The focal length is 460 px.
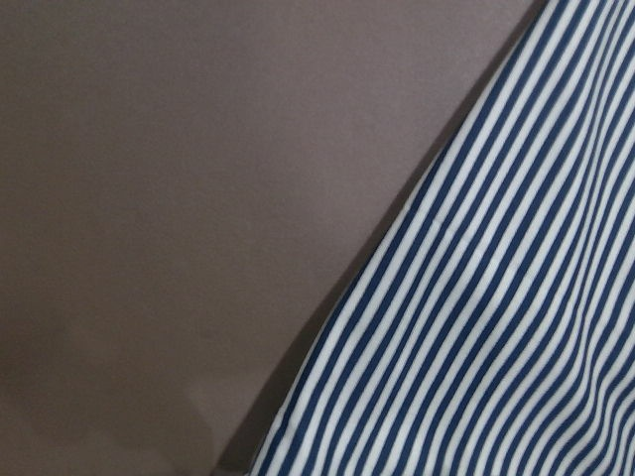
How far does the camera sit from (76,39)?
142 millimetres

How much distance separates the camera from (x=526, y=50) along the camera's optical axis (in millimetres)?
161

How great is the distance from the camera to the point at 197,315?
151mm

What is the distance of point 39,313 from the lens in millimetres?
144

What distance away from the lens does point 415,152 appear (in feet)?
0.522

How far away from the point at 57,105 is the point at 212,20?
0.055 meters

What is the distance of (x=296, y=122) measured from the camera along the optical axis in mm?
153

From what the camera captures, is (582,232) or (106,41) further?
(582,232)

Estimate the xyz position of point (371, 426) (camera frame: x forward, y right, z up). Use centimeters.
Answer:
(15.9, 1.8, -6.4)

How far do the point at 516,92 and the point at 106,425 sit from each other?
17.8 cm

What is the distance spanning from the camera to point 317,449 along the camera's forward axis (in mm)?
155

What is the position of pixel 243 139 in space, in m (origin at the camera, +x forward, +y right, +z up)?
(0.150, -0.024, 0.033)

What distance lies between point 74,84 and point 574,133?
0.169 m

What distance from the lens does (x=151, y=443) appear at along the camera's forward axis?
151 mm

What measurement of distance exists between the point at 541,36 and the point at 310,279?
11.7cm

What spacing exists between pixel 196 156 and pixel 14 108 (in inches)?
2.20

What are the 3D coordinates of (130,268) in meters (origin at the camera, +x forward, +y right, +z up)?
(0.147, -0.060, -0.009)

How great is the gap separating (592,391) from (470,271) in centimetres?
6.6

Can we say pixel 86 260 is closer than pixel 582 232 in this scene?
Yes

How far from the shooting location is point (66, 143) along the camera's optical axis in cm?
14.3
